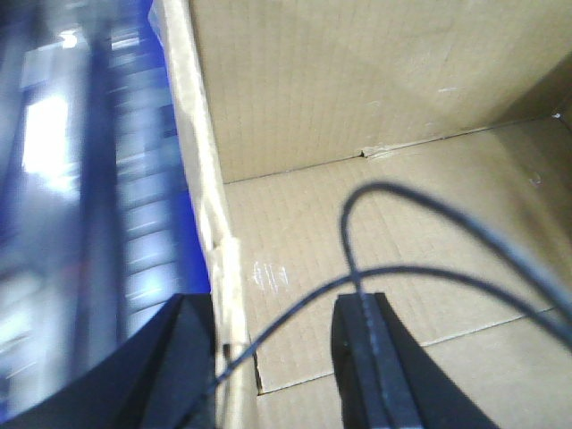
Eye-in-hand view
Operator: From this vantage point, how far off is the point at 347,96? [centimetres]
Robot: It's about 30.6 centimetres away.
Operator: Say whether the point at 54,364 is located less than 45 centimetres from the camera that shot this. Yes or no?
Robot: yes
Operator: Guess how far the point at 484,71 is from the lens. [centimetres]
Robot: Its depth is about 31.8 centimetres.
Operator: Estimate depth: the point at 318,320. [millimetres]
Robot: 295 millimetres from the camera.
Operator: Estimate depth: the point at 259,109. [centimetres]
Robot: 29.4 centimetres, roughly.
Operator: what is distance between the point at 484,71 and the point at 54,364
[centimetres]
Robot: That's roughly 37.8 centimetres.
